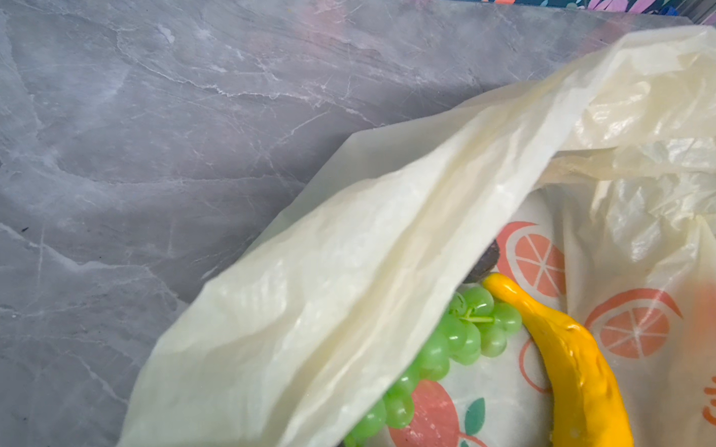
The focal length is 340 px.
From the camera, how far is the surface at x=486, y=299? [millimetres]

220 millimetres

From the camera, how far is the surface at x=515, y=238? [millimetres]

271 millimetres

From the camera, how far is the surface at x=564, y=30? [millimetres]

464 millimetres

From the camera, how far is the surface at x=599, y=272? [millimetres]

247 millimetres

From the camera, how far is the surface at x=521, y=280? [millimetres]

255 millimetres

From the camera, how far is the surface at x=707, y=12? [millimetres]

597 millimetres

From the camera, how far is the surface at x=167, y=158? [millimetres]

220 millimetres

